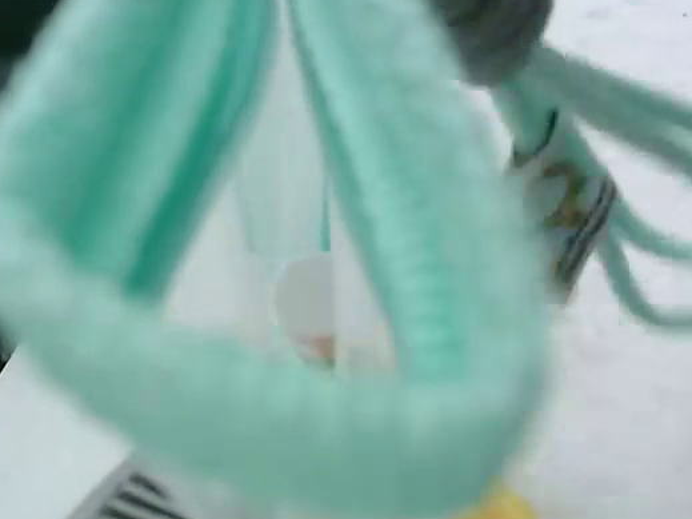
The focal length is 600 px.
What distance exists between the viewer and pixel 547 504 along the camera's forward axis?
237mm

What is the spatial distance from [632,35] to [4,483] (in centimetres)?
50.2

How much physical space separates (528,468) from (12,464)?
1.266 feet

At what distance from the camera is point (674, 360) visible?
236mm

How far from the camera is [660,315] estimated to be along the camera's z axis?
0.804 feet

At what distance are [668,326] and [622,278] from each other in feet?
0.09

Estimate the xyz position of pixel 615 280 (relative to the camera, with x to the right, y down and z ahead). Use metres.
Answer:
(0.115, 0.009, 0.260)

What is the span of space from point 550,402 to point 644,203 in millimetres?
97

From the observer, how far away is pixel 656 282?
0.827ft

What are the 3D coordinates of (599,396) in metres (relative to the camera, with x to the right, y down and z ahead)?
(0.102, 0.056, 0.245)

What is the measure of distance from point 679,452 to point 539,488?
5.3cm

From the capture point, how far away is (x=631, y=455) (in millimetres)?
229

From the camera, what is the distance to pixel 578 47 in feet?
1.08

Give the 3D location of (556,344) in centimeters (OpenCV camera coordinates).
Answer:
(9.1, 3.7, 26.3)

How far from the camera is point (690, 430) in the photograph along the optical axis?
0.22m

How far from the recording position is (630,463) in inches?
8.98

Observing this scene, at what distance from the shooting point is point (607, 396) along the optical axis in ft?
0.80
